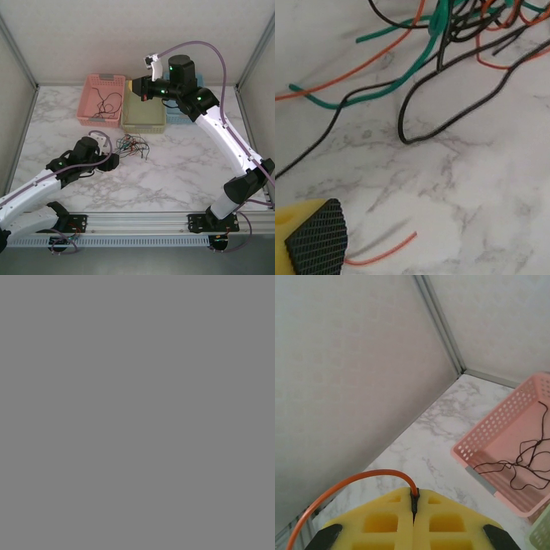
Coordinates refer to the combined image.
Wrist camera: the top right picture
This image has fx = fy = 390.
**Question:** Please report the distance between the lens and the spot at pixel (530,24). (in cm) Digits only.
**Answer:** 24.4

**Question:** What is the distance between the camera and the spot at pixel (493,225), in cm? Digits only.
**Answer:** 22.5

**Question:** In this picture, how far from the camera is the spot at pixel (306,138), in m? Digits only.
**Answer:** 0.217

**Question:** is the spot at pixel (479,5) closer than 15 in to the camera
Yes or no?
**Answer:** yes

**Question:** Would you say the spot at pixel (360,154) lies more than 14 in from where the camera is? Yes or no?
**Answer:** no

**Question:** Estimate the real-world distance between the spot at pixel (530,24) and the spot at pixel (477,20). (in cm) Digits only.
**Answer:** 4.1

